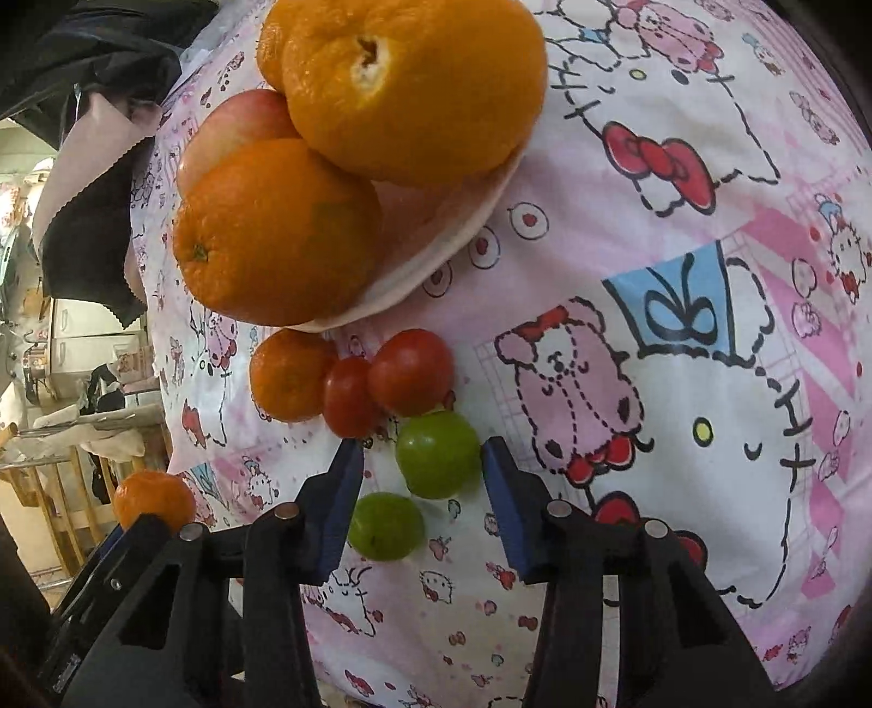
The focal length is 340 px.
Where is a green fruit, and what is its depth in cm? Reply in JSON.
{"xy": [439, 455], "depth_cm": 11.2}
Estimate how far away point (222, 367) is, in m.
0.212
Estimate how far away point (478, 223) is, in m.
0.099
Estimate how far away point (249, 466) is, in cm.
19.9
